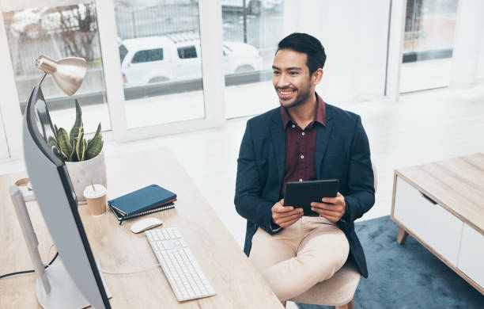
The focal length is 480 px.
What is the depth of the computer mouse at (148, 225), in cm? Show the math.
Endpoints: (130, 230), (160, 219)
True size: about 10.5 cm
Size in the image = sqrt((160 - 130)^2 + (230 - 219)^2) = 32 px
Distance = focal length * true size / size in the image = 480 * 10.5 / 32 = 157.5 cm
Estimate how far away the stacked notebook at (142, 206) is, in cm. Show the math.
Endpoints: (112, 211), (174, 192)
True size: about 22.7 cm
Size in the image = sqrt((174 - 112)^2 + (211 - 192)^2) = 65 px
Distance = focal length * true size / size in the image = 480 * 22.7 / 65 = 167.6 cm
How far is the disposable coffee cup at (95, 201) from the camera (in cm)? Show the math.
Endpoints: (95, 184), (95, 216)
True size: about 10.9 cm
Size in the image = 216 - 184 = 32 px
Distance = focal length * true size / size in the image = 480 * 10.9 / 32 = 163.5 cm
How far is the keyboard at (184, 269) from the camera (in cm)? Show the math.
Endpoints: (162, 228), (198, 299)
True size: about 22.5 cm
Size in the image = sqrt((198 - 162)^2 + (299 - 228)^2) = 80 px
Distance = focal length * true size / size in the image = 480 * 22.5 / 80 = 135.0 cm
